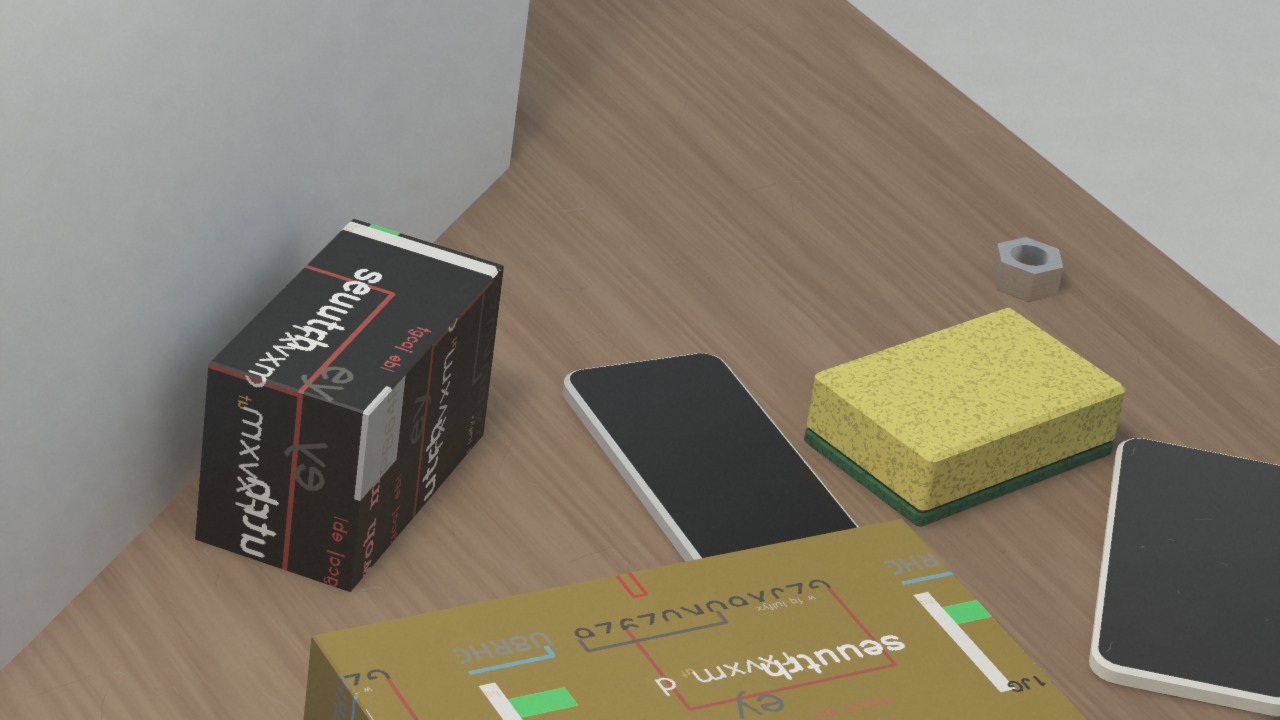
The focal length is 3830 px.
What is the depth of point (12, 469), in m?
1.23
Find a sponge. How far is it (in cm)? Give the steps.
Location: (963, 415)
Edge pixels: (832, 462), (1099, 369)
Apparent size = sqrt((1099 - 832)**2 + (462 - 369)**2) = 283 px
Physical size ~ 11.1 cm
Depth = focal length * physical size / apparent size = 3830 * 11.1 / 283 = 150.2 cm
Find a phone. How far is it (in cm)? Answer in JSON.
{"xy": [702, 455], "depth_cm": 142.2}
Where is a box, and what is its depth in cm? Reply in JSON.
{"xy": [347, 403], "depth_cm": 129.9}
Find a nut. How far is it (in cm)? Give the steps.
Location: (1027, 269)
Edge pixels: (994, 263), (1060, 276)
Apparent size = sqrt((1060 - 994)**2 + (276 - 263)**2) = 67 px
Physical size ~ 2.7 cm
Depth = focal length * physical size / apparent size = 3830 * 2.7 / 67 = 154.3 cm
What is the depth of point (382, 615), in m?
1.33
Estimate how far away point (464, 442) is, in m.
1.41
